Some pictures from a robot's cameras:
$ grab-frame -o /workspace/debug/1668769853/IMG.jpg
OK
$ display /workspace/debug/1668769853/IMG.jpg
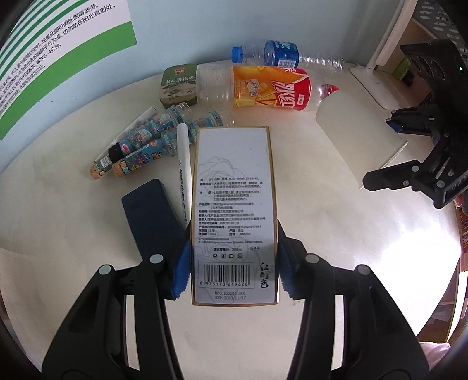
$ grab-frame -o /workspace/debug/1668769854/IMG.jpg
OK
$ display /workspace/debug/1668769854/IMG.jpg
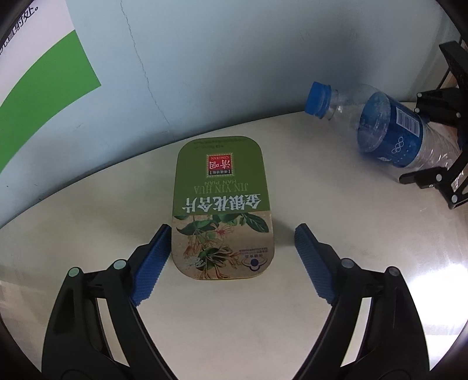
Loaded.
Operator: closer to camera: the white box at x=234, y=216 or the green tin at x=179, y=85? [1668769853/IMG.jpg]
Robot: Of the white box at x=234, y=216 and the green tin at x=179, y=85, nearest the camera position is the white box.
